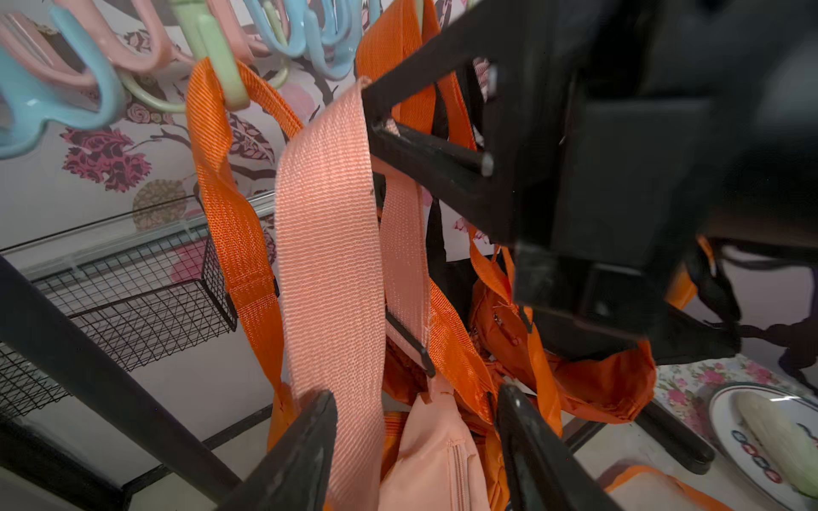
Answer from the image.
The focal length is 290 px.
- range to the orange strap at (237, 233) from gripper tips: 119 mm
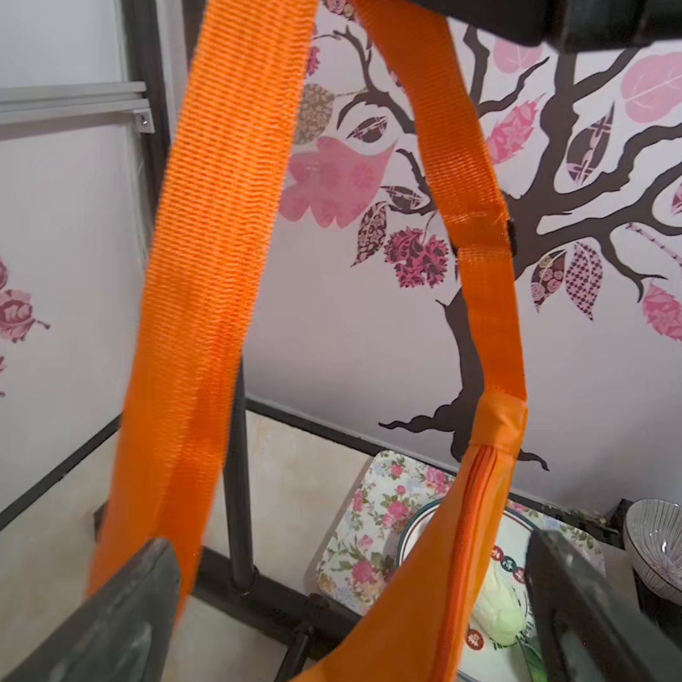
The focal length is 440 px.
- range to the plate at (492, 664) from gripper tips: 446 mm
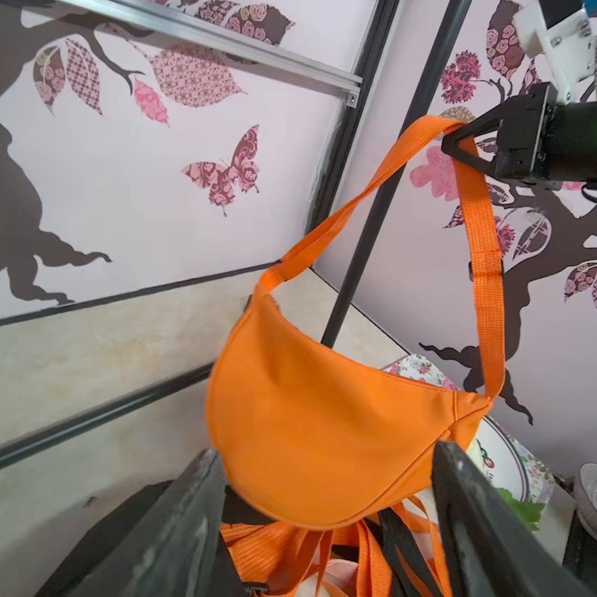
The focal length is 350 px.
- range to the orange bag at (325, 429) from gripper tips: 238 mm
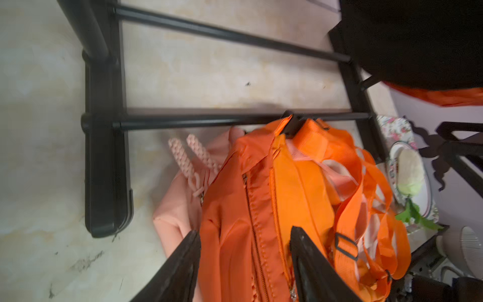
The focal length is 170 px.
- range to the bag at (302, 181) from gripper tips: 224 mm
